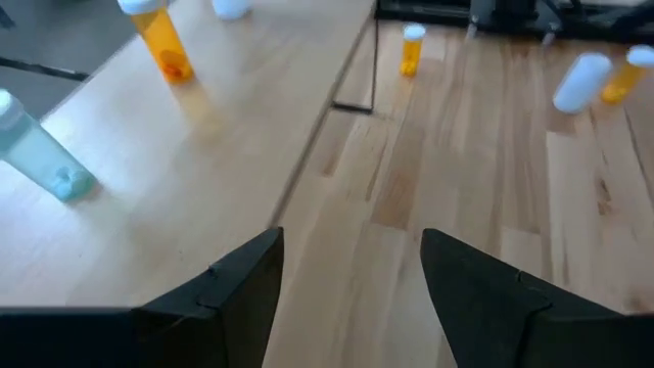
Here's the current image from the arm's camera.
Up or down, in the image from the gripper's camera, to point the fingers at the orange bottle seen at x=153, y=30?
up
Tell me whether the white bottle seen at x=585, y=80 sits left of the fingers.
no
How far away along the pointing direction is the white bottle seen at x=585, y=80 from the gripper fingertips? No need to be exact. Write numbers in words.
two hundred eighty-nine millimetres
